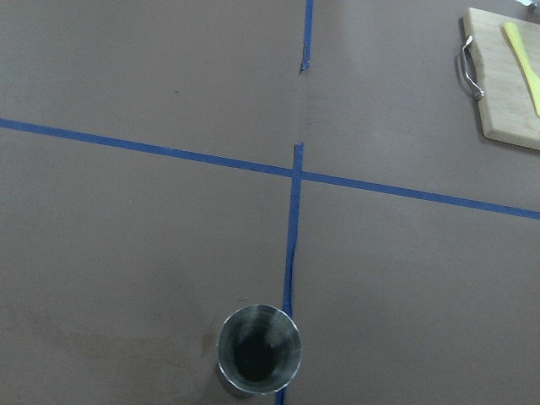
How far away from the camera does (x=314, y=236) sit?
1.268ft

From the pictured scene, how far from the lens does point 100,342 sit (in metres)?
0.314

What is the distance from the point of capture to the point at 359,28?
0.546m

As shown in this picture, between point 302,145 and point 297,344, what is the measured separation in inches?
8.48

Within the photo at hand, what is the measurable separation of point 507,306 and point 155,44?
481 millimetres

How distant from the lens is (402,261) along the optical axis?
1.275ft

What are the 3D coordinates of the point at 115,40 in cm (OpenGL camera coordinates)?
(-18.5, 19.6, -46.7)

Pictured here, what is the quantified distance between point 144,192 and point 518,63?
51.7 cm

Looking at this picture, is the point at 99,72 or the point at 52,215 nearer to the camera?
the point at 52,215

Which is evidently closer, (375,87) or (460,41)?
(375,87)

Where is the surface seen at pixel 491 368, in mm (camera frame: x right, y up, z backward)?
(199, -148, -352)

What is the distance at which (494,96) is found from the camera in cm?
49.5

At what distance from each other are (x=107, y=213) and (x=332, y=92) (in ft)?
0.968

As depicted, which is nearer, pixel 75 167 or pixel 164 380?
pixel 164 380

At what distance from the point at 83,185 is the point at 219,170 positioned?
131 millimetres

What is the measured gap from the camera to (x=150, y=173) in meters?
0.392

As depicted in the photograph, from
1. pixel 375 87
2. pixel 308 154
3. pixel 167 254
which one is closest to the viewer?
pixel 167 254

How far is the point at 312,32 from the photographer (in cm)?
52.7

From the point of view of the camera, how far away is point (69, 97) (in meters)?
0.419

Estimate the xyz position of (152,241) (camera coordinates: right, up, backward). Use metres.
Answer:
(-0.108, -0.034, -0.359)

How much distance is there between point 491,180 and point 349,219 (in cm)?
18.8

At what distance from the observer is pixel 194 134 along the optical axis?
421 mm

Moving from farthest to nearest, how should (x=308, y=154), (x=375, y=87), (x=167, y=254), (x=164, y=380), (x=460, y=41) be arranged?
(x=460, y=41)
(x=375, y=87)
(x=308, y=154)
(x=167, y=254)
(x=164, y=380)
